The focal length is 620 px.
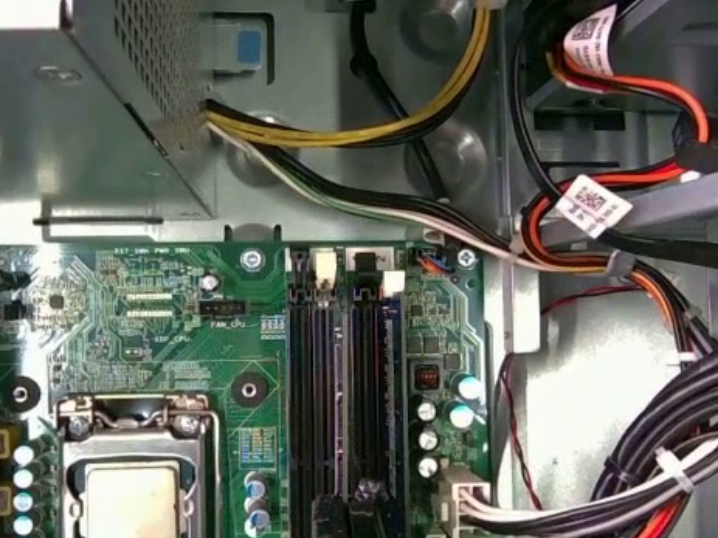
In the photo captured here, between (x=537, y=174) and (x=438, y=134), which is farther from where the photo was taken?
(x=438, y=134)

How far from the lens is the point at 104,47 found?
78mm

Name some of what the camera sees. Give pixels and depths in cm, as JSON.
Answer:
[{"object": "processor socket", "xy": [132, 506], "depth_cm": 18.9}, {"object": "long black memory sockets", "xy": [343, 380], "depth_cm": 19.9}]

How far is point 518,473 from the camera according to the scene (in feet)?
0.723

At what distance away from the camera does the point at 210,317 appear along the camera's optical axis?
0.653 ft

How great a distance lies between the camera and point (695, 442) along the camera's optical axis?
164 millimetres

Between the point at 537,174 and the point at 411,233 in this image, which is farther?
the point at 411,233

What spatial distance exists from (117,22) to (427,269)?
142 mm

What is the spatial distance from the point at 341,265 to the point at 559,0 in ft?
0.321

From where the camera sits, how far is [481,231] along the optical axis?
205 mm

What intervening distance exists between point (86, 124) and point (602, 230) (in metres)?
0.119

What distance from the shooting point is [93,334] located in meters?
0.196

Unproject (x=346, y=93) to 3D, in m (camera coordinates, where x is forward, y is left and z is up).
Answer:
(0.223, 0.005, 0.063)

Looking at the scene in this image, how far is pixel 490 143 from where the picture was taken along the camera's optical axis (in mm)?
227

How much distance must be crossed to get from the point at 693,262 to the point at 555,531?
7.8 centimetres

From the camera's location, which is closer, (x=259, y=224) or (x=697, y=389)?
(x=697, y=389)

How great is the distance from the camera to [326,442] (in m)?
0.200

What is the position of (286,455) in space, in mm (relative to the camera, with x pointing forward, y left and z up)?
(202, 24, -62)
